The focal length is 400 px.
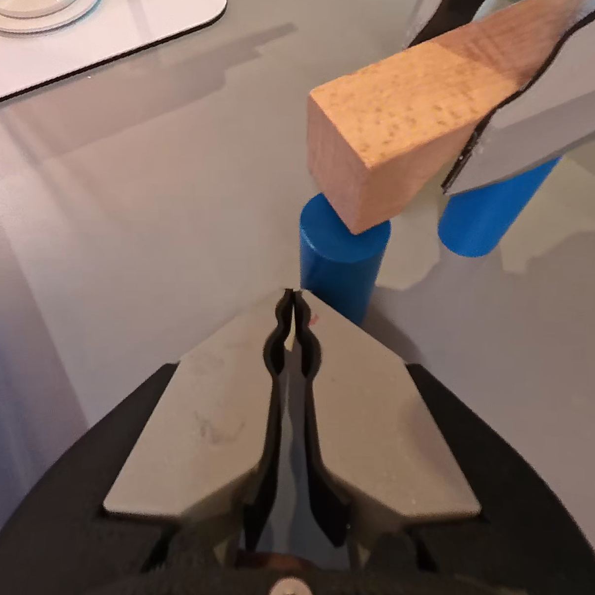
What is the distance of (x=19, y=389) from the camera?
0.165 metres

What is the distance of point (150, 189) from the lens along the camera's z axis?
8.55 inches

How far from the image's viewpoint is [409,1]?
0.973ft

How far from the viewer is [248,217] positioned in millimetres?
208

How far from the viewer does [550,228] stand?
0.202 meters

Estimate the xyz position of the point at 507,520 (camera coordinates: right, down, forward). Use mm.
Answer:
(33, 36, 61)

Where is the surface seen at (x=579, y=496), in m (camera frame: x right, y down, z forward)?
(0.106, 0.075, 0.143)

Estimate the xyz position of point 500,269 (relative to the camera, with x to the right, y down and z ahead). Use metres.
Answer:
(0.097, -0.013, 0.192)

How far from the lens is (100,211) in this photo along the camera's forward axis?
0.690 feet

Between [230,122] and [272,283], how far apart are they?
11.2 cm

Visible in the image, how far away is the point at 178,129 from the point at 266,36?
0.099 m

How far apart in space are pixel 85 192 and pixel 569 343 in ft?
0.817

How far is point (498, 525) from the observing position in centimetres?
6.0

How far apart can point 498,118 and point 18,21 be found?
12.62 inches

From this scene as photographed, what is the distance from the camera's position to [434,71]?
0.354ft

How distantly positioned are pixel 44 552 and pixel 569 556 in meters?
0.078

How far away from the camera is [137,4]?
0.956ft
